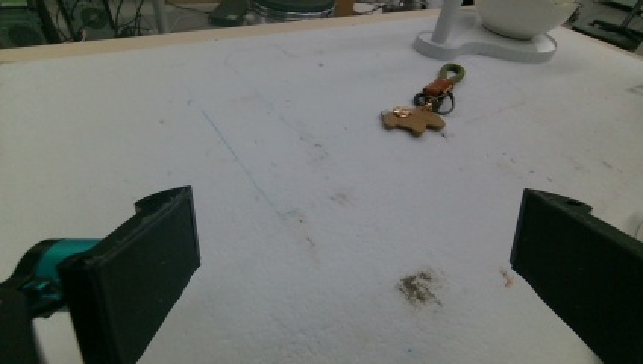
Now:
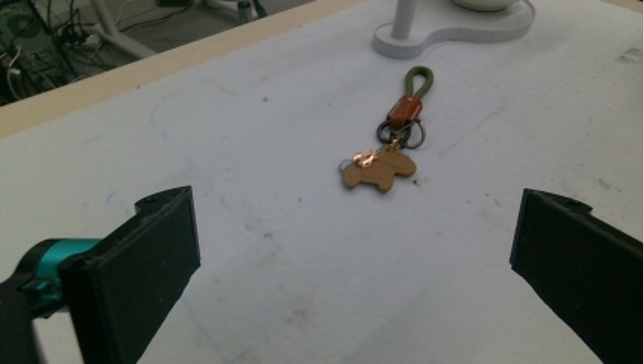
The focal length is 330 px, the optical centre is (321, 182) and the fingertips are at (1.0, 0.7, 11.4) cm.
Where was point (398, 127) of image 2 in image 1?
[433, 95]
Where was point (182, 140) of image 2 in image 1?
[251, 77]
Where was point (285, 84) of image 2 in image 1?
[339, 58]
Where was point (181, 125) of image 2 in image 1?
[250, 68]
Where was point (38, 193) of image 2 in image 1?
[132, 91]
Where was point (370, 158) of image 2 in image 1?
[407, 111]
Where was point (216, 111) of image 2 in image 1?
[280, 65]
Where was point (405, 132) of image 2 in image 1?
[438, 100]
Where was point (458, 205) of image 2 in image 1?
[479, 155]
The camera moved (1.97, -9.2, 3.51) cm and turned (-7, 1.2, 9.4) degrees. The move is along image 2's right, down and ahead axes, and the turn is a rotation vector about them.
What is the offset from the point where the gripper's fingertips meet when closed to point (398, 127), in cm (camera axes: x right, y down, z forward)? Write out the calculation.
Same point in image 1: (433, 95)
Lens distortion: small
With the camera's turn undone = (433, 95) rotated by (7, -1.2, -9.4) degrees = (411, 34)
Shift in y = 34 - 127 = -93 px
Pixels from centre = 34 - 182 = -148 px
Depth = (focal length × move down - pixels from centre × move ahead) / shift = (330 × (-9.2) - (-148) × 3.51) / (-93) = (-3036 - (-519.48)) / (-93) = -2516.52 / (-93) = 27.1 cm
Right of the camera = (x - centre x) × depth / focal length = (398 - 321) × 27.1 / 330 = 6.3 cm
Down from the camera = (y - centre y) × depth / focal length = (127 - 182) × 27.1 / 330 = -4.5 cm
From the fingertips = (right, down, depth) - fingertips = (6.3, -4.5, 27.1) - (1.0, 0.7, 11.4) = (5.3, -5.2, 15.7) cm
Between the fingers? no
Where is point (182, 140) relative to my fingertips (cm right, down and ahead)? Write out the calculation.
Same point in image 1: (251, 77)
Lens distortion: small
With the camera's turn undone = (251, 77) rotated by (7, -1.2, -9.4) degrees = (220, 44)
Shift in y = 44 - 140 = -96 px
Pixels from centre = 44 - 182 = -138 px
Depth = (focal length × move down - pixels from centre × move ahead) / shift = (330 × (-9.2) - (-138) × 3.51) / (-96) = (-3036 - (-484.38)) / (-96) = -2551.62 / (-96) = 26.6 cm
Right of the camera = (x - centre x) × depth / focal length = (182 - 321) × 26.6 / 330 = -11.2 cm
Down from the camera = (y - centre y) × depth / focal length = (140 - 182) × 26.6 / 330 = -3.4 cm
From the fingertips = (right, down, depth) - fingertips = (-11.2, -3.4, 26.6) - (1.0, 0.7, 11.4) = (-12.2, -4.1, 15.2) cm
Between the fingers? no
